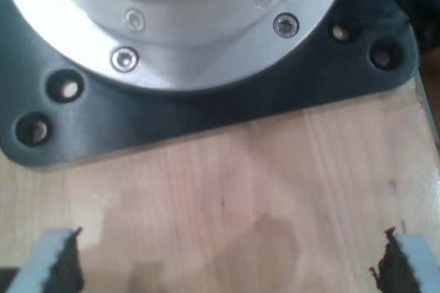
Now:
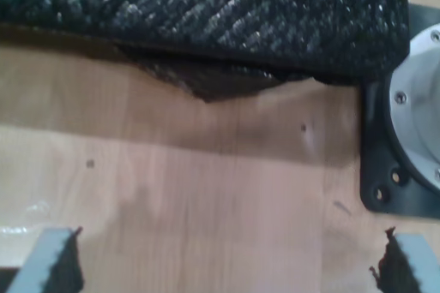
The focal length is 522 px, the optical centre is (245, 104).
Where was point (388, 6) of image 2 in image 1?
out of view
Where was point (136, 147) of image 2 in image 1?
out of view
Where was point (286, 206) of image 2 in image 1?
out of view
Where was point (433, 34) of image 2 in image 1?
out of view
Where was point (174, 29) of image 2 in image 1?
out of view
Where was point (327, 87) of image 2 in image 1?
out of view
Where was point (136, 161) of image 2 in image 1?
out of view
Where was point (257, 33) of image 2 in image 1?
out of view
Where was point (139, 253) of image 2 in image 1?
out of view
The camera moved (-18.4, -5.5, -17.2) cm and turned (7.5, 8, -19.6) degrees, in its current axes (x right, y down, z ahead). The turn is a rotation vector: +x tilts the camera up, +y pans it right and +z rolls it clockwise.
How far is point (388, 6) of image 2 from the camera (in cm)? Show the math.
In image 1: out of view, so can't triangulate
Estimated depth ~ 26.3 cm
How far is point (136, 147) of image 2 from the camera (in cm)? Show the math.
In image 1: out of view, so can't triangulate
Estimated depth ~ 30.9 cm
